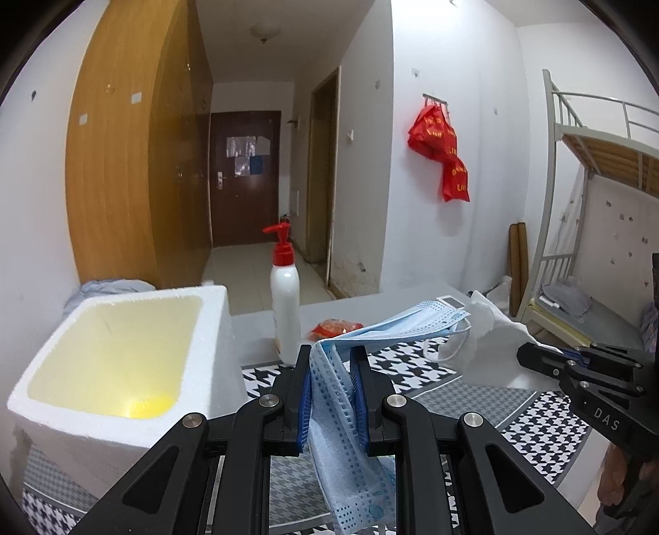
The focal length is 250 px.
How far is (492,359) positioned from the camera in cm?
15.6

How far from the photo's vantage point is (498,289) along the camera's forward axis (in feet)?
5.78

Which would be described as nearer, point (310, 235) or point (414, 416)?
point (414, 416)

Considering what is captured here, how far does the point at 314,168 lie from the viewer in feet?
8.31

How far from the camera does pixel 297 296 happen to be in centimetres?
32.8

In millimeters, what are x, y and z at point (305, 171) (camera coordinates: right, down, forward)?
(-302, -1328, 2724)

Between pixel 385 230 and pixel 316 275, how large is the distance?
1.35 metres

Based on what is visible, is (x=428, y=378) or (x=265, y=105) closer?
(x=428, y=378)

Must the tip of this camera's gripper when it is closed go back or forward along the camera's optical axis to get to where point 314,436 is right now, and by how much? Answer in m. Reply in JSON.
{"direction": "back", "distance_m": 0.039}

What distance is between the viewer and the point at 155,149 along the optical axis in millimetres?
955

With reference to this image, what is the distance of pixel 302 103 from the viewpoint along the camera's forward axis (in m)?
2.59

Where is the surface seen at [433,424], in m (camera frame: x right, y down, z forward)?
(0.033, 0.045, 0.069)

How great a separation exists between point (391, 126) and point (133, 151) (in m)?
1.36

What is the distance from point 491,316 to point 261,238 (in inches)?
151.14

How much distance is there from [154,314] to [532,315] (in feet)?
5.34

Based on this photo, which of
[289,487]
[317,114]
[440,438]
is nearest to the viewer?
[440,438]

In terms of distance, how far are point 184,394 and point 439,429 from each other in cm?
11.7

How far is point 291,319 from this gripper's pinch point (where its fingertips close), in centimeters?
20.6

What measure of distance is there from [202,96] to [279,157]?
153.1cm

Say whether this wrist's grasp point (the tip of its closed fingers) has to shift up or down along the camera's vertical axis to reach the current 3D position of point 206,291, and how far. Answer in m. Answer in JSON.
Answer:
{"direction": "up", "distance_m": 0.029}

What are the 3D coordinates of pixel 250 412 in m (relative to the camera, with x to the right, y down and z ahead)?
(-0.026, 0.041, 0.071)

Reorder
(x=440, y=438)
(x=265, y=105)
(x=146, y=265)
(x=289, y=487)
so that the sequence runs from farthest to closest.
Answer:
(x=265, y=105) → (x=146, y=265) → (x=289, y=487) → (x=440, y=438)

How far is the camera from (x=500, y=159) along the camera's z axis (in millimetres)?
1474

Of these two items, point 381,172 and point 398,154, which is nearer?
point 398,154

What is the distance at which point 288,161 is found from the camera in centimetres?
339.3

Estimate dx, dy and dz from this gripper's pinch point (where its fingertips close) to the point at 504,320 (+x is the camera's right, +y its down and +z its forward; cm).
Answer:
(12.1, -1.1, 1.6)

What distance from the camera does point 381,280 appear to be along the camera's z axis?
1511 mm
